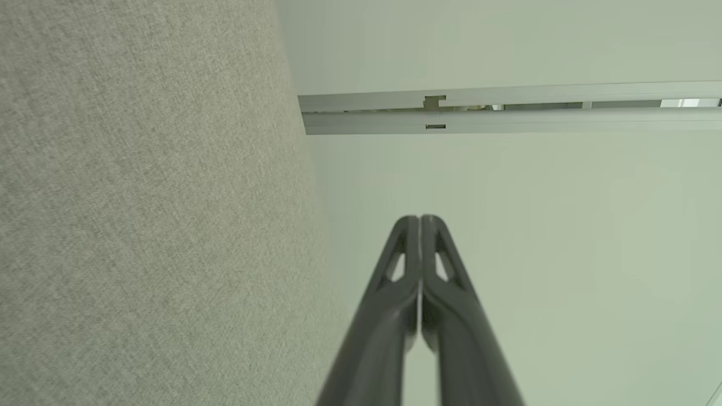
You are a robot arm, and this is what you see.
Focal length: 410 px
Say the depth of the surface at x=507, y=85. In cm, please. Close to 63.6cm.
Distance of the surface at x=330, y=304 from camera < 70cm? Yep
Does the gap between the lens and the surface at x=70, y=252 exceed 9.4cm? Yep
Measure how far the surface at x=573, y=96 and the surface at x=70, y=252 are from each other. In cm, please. About 67.5cm, straight-line.
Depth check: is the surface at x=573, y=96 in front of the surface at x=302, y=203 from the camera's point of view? Nope
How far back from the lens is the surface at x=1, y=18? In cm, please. The camera is 14.1cm from the surface at x=1, y=18.
